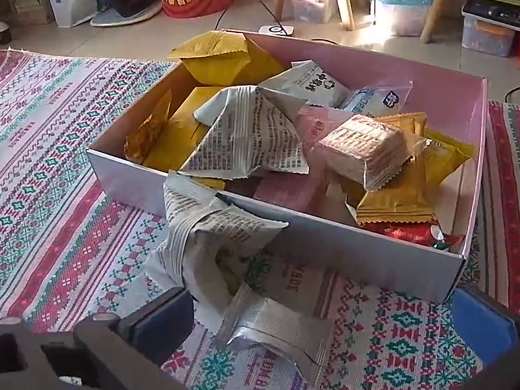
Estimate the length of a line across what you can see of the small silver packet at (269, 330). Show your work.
Real size ~ 5.7 cm
Edge pixels: (226, 312), (327, 355)
Size in pixels = sqrt((327 - 226)**2 + (355 - 312)**2) = 110 px
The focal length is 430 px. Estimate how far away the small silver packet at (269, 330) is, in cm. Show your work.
Distance = focal length * real size / size in pixels = 430 * 5.7 / 110 = 22.3 cm
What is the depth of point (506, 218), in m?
0.289
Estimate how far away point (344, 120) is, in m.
0.283
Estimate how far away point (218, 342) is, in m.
0.206
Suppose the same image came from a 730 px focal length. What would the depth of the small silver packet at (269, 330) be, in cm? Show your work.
Distance = focal length * real size / size in pixels = 730 * 5.7 / 110 = 37.8 cm
